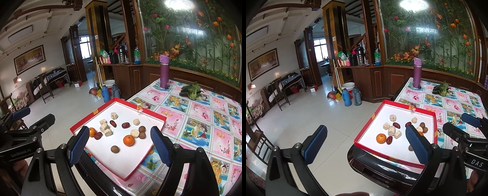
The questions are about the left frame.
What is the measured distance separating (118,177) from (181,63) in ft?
4.850

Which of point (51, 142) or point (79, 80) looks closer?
point (51, 142)

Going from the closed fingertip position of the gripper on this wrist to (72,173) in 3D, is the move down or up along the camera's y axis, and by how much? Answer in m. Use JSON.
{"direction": "down", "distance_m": 0.017}

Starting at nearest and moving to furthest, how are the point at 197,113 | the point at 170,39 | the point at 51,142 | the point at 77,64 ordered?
1. the point at 197,113
2. the point at 170,39
3. the point at 51,142
4. the point at 77,64

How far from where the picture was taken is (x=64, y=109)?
6.267 feet

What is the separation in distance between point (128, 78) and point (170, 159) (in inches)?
63.74

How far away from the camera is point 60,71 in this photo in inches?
118.64

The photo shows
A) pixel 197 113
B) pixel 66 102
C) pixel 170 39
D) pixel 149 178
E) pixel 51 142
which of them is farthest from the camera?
pixel 66 102

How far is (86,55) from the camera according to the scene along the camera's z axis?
4.576 meters

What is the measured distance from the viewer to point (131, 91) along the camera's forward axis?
5.649 feet

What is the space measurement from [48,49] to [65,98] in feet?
10.428

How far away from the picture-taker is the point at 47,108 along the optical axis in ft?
6.695

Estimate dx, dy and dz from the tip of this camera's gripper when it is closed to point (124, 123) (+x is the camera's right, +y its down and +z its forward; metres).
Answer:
(0.016, 0.038, 0.186)

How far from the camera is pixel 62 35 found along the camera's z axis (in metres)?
3.000

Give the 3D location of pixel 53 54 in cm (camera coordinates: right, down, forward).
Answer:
(-330.3, -237.2, 331.2)

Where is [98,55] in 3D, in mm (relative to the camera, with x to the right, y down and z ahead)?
(-499, -1065, 1904)

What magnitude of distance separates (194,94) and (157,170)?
0.433 metres

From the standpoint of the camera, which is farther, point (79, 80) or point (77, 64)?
point (79, 80)

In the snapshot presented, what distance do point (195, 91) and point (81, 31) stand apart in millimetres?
5601

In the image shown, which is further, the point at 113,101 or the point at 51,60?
the point at 51,60

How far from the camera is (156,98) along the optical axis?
18.64 inches

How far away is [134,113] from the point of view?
379mm

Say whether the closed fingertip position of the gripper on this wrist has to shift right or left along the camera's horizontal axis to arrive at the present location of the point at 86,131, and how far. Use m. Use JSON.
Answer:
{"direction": "left", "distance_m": 0.042}

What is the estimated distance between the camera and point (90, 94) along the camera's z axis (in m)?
2.389

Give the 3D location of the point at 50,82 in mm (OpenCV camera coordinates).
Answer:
(-2500, -726, 2633)

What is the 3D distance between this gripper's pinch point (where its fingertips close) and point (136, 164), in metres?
0.157

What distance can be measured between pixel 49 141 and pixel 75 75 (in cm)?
309.4
